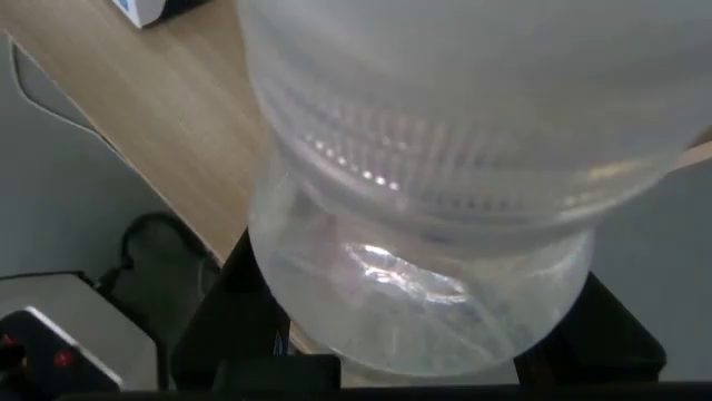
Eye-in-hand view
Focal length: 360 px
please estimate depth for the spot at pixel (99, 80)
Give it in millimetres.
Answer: 408 millimetres.
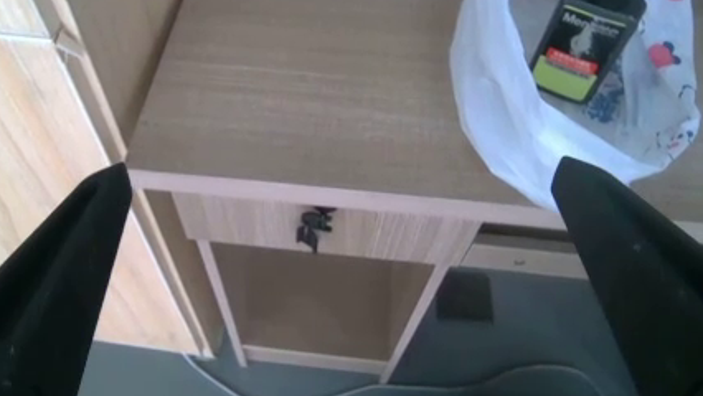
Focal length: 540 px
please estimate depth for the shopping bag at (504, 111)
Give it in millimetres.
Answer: 420 millimetres.
